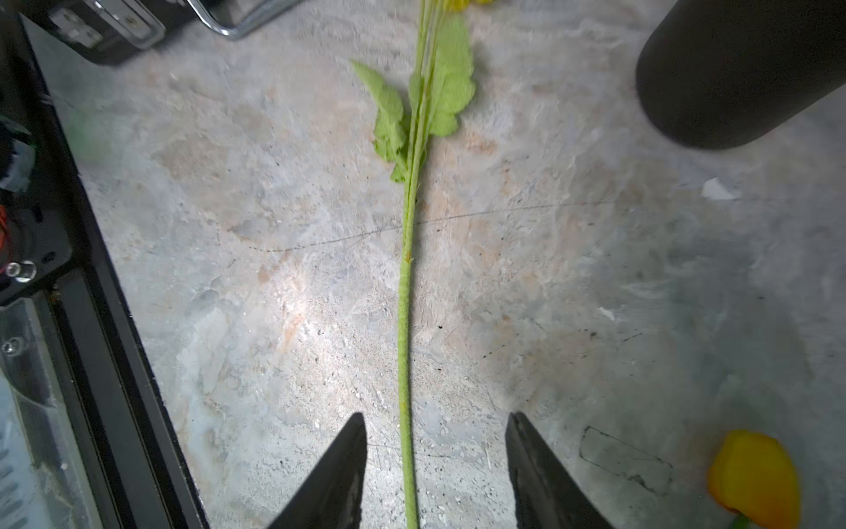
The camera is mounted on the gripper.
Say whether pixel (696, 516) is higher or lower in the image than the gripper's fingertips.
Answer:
lower
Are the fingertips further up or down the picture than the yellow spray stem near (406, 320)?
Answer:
down
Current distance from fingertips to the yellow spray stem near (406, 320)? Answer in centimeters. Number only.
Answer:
10.4
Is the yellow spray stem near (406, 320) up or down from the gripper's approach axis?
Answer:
down
